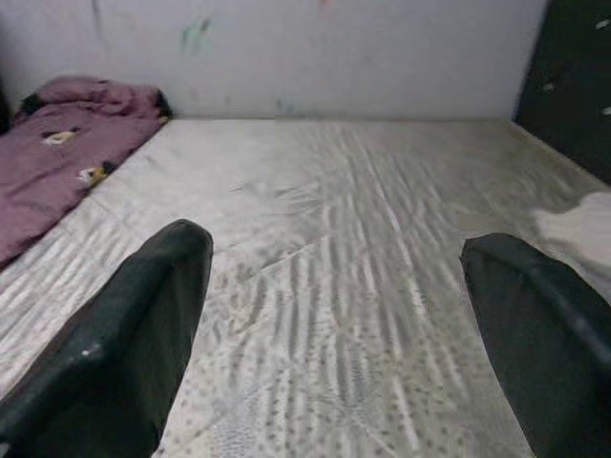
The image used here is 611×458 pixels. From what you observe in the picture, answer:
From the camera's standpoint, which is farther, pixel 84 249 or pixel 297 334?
pixel 84 249

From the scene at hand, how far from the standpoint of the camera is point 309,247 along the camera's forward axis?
0.752m

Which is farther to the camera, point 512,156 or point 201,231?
point 512,156

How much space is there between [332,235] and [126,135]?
764 mm

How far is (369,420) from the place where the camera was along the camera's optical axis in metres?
0.462

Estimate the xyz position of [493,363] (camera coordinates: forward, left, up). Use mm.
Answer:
(91, -44, -33)

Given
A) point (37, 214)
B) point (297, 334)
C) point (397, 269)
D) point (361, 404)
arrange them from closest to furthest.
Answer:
point (361, 404), point (297, 334), point (397, 269), point (37, 214)

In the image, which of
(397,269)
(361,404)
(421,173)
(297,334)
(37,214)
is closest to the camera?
(361,404)

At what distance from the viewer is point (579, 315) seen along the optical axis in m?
0.065

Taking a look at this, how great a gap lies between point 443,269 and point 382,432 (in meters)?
0.338

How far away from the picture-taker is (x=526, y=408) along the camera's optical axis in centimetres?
7.7

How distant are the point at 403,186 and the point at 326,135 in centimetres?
39.3

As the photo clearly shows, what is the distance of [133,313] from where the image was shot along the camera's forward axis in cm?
6.2

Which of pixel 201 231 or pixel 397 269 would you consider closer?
pixel 201 231

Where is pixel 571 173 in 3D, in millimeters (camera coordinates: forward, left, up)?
(1042, -713, 137)

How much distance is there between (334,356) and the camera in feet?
1.767

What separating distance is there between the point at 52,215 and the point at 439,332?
801 mm

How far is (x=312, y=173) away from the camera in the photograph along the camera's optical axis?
40.52 inches

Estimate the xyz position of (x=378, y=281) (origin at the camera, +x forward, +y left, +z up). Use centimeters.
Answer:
(67.3, -12.6, -9.8)

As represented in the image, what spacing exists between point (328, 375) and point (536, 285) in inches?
18.86

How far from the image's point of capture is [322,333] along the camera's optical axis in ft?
1.880

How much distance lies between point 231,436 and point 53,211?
2.168ft

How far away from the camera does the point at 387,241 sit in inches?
30.30
